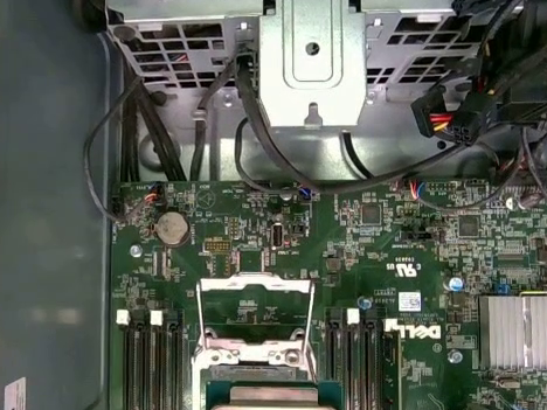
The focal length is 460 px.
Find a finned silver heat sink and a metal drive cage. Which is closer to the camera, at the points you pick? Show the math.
Finned silver heat sink: pixel (523, 333), depth ~ 26.2 cm
Metal drive cage: pixel (311, 37), depth ~ 20.9 cm
Comparison: 20.9 < 26.2
Closer: metal drive cage
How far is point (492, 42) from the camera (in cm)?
21.1
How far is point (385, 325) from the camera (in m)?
0.260
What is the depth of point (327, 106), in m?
0.207
